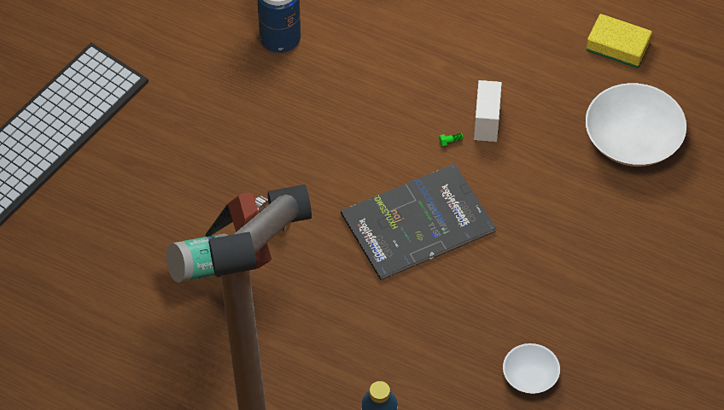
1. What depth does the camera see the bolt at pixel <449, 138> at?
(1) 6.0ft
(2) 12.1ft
(2) 12.1ft
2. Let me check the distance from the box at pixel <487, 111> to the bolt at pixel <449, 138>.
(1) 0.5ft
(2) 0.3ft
(2) 0.3ft
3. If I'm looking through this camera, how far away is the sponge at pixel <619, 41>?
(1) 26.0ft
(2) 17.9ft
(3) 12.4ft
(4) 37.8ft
(3) 12.4ft
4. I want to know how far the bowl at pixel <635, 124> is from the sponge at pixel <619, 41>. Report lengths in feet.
0.5ft
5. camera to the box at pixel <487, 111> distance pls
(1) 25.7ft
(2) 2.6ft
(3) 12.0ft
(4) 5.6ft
(3) 12.0ft
